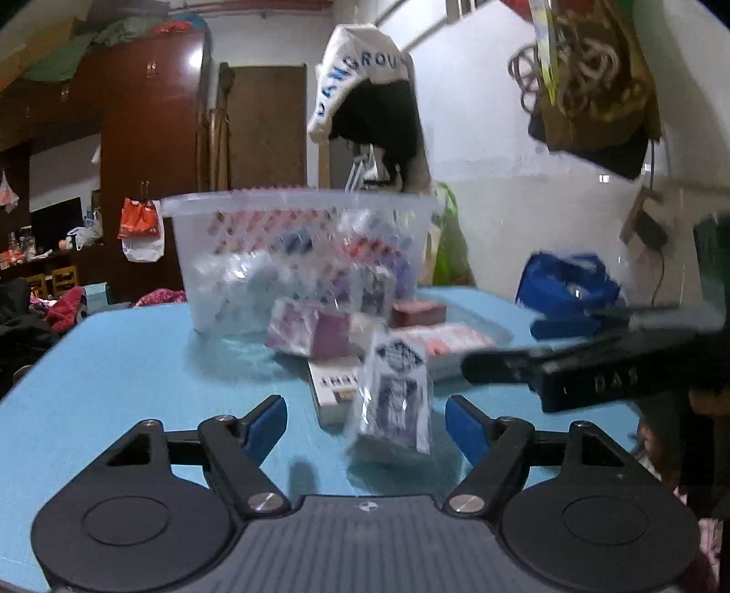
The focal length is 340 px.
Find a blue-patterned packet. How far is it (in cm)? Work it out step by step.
Position in the image: (396, 402)
Edges: (356, 397), (431, 397)
Size in the image = 431 - 356 = 75 px
Real size: about 3.6 cm
Depth = focal length * real size / size in the image = 340 * 3.6 / 75 = 16.3 cm
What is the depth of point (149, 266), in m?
2.049
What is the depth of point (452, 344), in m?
0.236
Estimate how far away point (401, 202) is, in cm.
30.0
